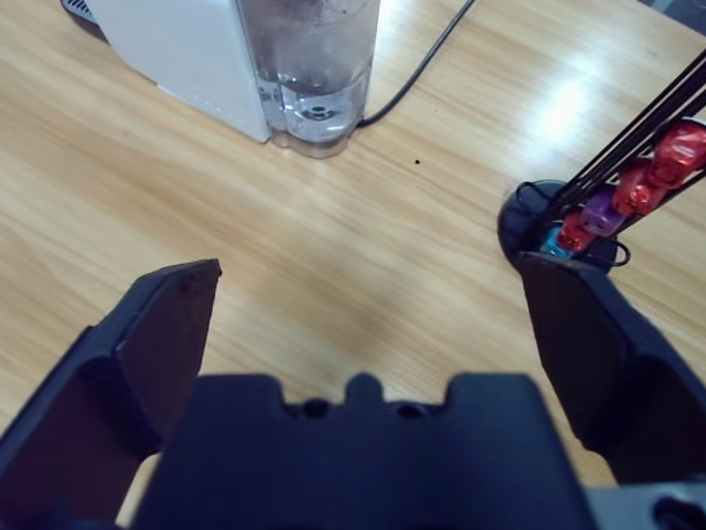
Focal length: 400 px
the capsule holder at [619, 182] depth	252 mm
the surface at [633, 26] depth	470 mm
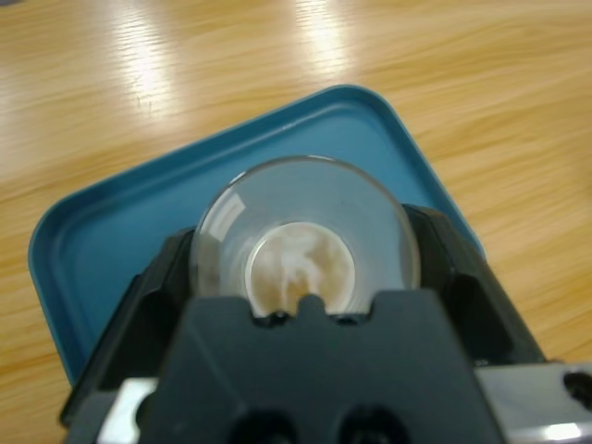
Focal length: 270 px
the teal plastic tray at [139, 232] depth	174 mm
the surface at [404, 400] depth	42 mm
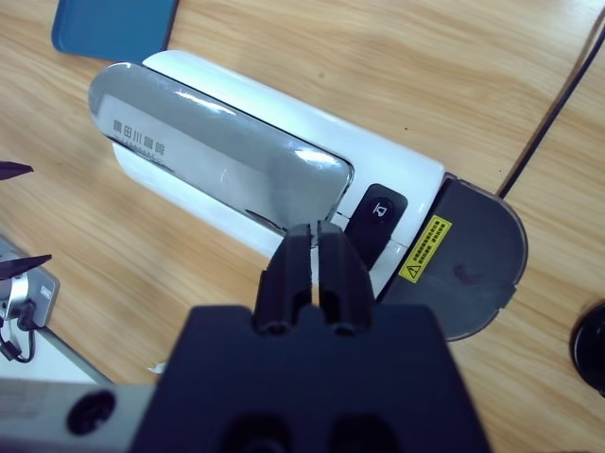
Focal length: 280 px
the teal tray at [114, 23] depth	422 mm
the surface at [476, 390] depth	336 mm
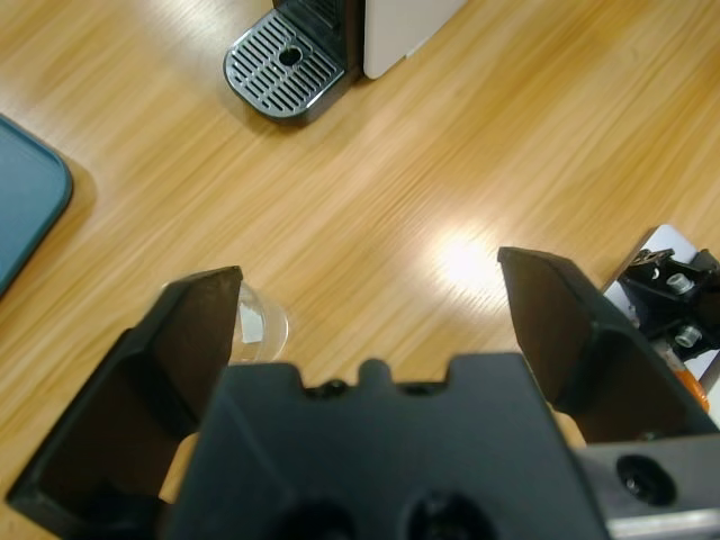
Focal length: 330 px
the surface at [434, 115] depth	302 mm
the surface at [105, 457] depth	64 mm
